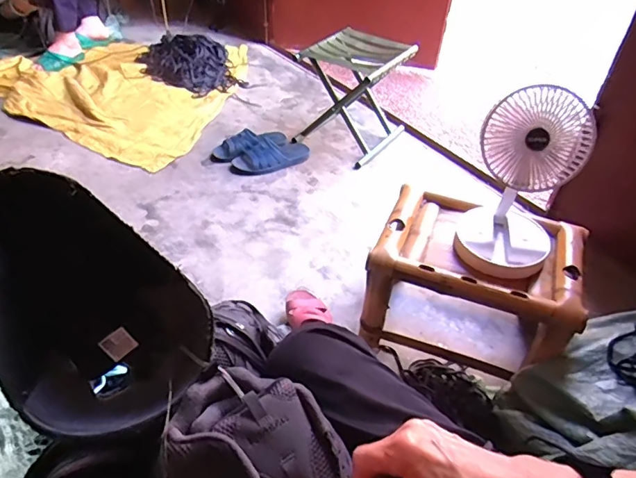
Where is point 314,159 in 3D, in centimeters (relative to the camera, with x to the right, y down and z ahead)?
(-1.2, -25.2, 150.7)

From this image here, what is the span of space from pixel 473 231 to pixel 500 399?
0.307 meters

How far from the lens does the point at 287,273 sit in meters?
1.154

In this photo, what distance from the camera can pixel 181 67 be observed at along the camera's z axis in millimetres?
1904

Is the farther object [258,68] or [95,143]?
[258,68]

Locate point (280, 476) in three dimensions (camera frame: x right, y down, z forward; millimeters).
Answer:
(-29, 181, 363)

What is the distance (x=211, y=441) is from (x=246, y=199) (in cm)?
105.4

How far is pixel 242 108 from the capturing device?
1.769m

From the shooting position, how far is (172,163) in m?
1.480

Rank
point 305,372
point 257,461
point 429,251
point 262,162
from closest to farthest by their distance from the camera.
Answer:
point 257,461, point 305,372, point 429,251, point 262,162

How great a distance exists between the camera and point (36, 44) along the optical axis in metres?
2.087

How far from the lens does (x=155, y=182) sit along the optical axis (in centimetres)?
141.0

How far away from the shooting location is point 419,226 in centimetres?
93.1

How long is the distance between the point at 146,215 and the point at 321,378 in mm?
992

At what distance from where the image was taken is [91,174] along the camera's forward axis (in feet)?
4.506

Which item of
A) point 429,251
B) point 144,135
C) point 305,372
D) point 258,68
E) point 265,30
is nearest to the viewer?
point 305,372

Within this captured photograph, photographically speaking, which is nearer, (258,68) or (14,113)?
(14,113)

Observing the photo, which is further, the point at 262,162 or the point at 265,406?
the point at 262,162

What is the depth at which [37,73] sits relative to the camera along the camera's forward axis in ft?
6.159

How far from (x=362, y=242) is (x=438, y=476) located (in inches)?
36.30

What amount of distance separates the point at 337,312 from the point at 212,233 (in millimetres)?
412

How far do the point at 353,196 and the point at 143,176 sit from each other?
0.630 m

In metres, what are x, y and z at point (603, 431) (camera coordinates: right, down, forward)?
(0.413, 0.278, 0.690)
